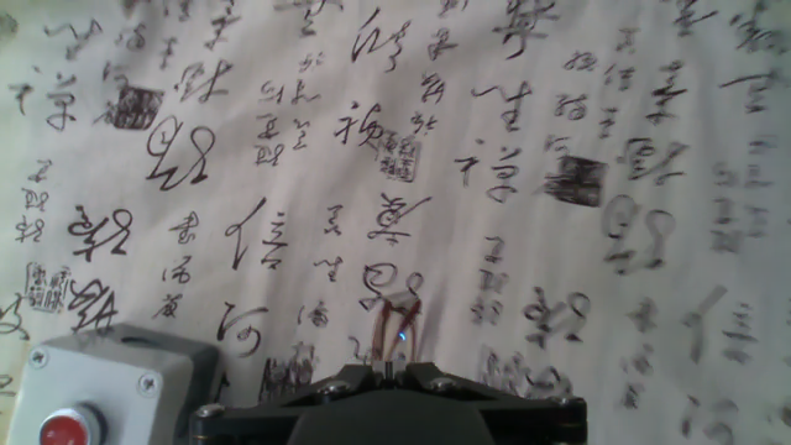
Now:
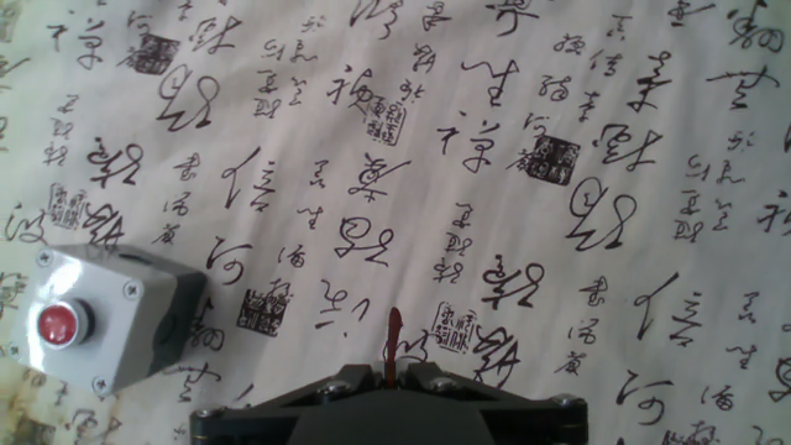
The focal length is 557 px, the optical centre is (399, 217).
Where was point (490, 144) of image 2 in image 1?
[512, 170]
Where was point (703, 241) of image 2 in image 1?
[742, 250]
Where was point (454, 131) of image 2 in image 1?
[473, 161]
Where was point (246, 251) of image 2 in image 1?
[261, 315]
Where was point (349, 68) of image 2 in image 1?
[355, 105]
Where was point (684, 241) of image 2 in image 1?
[723, 252]
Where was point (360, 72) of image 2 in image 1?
[368, 108]
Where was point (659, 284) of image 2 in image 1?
[706, 301]
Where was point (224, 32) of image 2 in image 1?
[214, 78]
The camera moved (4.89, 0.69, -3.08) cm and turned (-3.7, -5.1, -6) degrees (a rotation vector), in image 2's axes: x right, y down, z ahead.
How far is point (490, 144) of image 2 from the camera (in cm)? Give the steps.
Match in image 1: (512, 170)
Lens distortion: small
Corrected for the turn = (512, 170) rotated by (3.7, 5.1, 6) degrees = (572, 147)
Shift in x = 572 - 490 = 82 px
Pixels from centre = 572 - 399 = 173 px
Depth = (focal length * move right - pixels from centre * move ahead) / shift = (557 * 4.89 - 173 * (-3.08)) / 82 = (2723.73 - (-532.84)) / 82 = 3256.57 / 82 = 39.7 cm
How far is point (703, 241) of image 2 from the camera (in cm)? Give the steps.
Match in image 1: (742, 250)
Lens distortion: small
Corrected for the turn = (742, 250) rotated by (3.7, 5.1, 6) degrees = (809, 255)
Shift in x = 809 - 703 = 106 px
Pixels from centre = 809 - 399 = 410 px
Depth = (focal length * move right - pixels from centre * move ahead) / shift = (557 * 4.89 - 410 * (-3.08)) / 106 = (2723.73 - (-1262.8)) / 106 = 3986.53 / 106 = 37.6 cm
